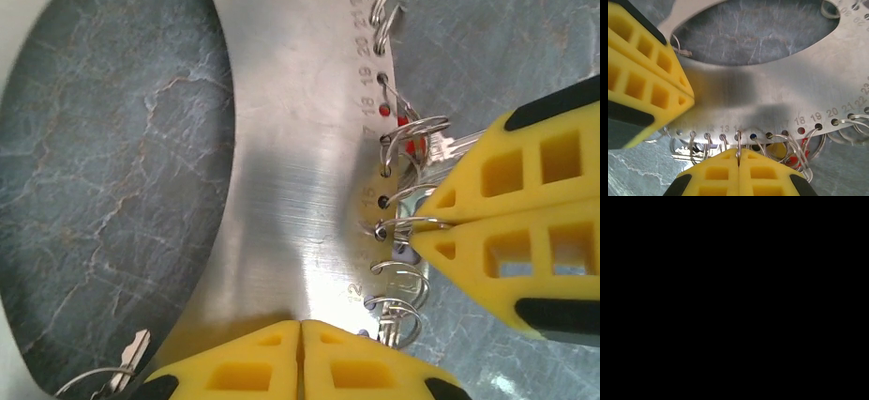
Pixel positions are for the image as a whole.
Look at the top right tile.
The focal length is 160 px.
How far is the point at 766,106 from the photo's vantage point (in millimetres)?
102

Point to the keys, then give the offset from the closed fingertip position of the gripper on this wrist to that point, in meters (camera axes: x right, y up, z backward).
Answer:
(804, 149), offset (0.039, 0.003, -0.005)

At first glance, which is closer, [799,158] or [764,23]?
[799,158]

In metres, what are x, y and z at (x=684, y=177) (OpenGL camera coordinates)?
(-0.022, -0.032, -0.062)

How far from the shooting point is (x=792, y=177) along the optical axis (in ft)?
0.202

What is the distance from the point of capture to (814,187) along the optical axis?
10.2cm

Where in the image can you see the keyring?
[738,144]

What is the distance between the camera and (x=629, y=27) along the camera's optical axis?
69mm

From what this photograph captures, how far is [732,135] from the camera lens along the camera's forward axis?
0.104m

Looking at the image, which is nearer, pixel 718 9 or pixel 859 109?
pixel 859 109

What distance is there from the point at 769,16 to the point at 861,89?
0.255 ft

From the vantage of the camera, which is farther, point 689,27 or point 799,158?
point 689,27

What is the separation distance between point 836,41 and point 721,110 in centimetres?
8.9

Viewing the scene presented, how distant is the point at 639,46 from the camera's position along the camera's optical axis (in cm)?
7.4

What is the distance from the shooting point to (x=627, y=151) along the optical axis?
12.3 centimetres

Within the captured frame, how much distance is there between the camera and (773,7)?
0.381ft

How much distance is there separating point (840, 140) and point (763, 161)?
6.1 centimetres

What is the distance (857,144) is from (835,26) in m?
0.079

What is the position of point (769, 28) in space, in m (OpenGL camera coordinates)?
(0.021, 0.050, -0.115)
